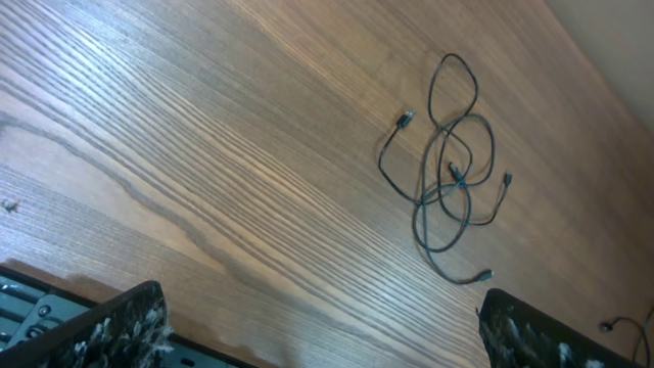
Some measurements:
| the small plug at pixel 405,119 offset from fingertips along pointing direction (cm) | 40.2 |
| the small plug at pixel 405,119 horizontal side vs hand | right |
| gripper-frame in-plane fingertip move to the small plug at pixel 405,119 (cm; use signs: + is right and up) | [11.2, -5.4] |
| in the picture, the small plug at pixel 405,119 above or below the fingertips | above |
